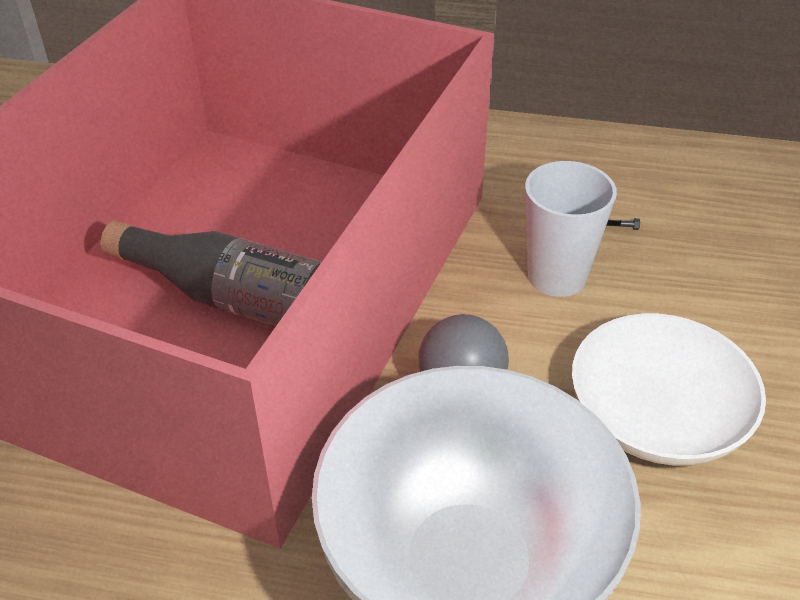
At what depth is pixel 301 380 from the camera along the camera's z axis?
1.866ft

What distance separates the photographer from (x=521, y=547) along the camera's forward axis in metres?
0.613

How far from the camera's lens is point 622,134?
95.2cm

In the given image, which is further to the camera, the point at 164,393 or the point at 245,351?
the point at 245,351

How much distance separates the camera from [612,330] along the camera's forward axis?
28.08 inches

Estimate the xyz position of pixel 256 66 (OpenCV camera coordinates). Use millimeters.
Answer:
(-134, -218, 873)

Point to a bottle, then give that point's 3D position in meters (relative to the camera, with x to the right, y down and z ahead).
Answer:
[217,268], at (-0.142, -0.025, 0.729)

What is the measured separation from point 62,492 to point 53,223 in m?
0.235

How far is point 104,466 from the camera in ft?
2.105

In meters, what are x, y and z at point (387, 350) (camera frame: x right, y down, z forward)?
(-0.010, 0.039, 0.724)

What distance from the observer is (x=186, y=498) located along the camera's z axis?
62.4 centimetres

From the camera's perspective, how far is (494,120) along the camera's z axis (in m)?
0.971

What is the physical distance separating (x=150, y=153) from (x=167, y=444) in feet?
1.234

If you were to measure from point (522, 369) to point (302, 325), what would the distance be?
0.241 meters

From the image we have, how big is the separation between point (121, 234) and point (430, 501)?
1.126ft

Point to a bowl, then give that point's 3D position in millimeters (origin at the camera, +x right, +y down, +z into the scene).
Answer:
[669, 388], at (204, 67, 709)

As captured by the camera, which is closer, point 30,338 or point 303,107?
point 30,338

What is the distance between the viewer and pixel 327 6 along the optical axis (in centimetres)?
79.8

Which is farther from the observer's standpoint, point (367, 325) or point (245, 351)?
point (245, 351)
